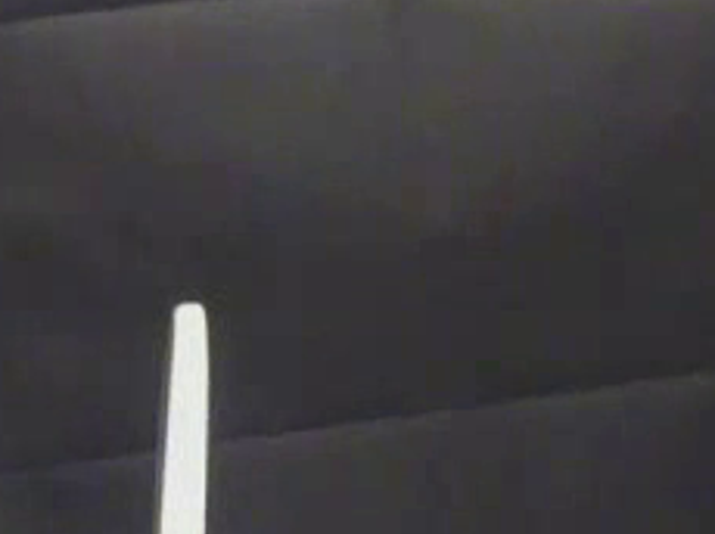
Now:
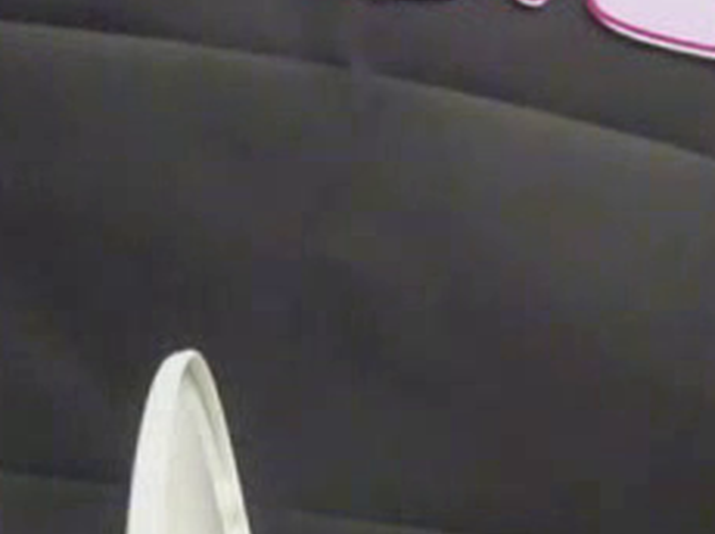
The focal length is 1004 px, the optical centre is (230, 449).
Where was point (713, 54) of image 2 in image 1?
out of view
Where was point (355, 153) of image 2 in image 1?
out of view
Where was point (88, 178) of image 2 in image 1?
out of view
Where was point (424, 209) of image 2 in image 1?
[69, 142]
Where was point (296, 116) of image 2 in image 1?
out of view
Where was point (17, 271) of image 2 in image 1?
out of view
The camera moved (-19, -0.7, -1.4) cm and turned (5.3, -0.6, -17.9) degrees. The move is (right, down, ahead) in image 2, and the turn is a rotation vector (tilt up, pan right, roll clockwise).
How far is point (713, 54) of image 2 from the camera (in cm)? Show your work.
Same point in image 1: out of view, so can't triangulate
Depth by eye ≈ 69.9 cm
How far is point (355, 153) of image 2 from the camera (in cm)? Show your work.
Same point in image 1: out of view, so can't triangulate
Depth by eye ≈ 74.5 cm
